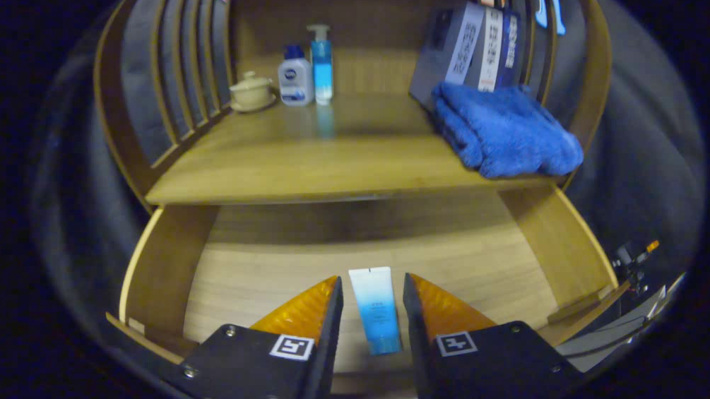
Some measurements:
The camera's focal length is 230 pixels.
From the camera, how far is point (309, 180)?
The camera is 21.4 centimeters from point (309, 180).
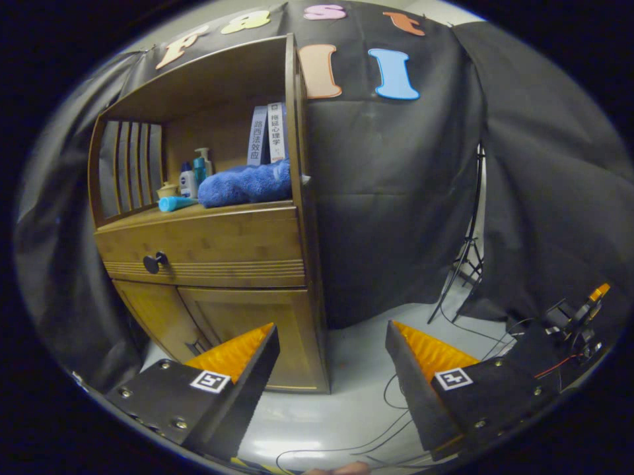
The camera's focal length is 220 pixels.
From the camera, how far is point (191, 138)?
The camera is 59.9 centimeters from point (191, 138).
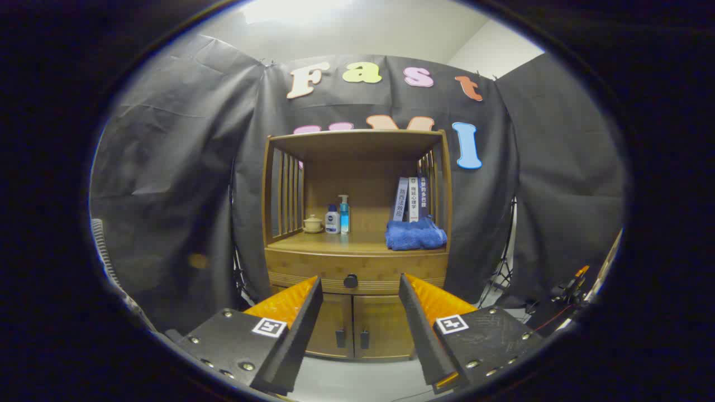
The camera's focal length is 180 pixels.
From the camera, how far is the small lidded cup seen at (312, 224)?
The camera is 75.1 centimeters from the small lidded cup seen at (312, 224).
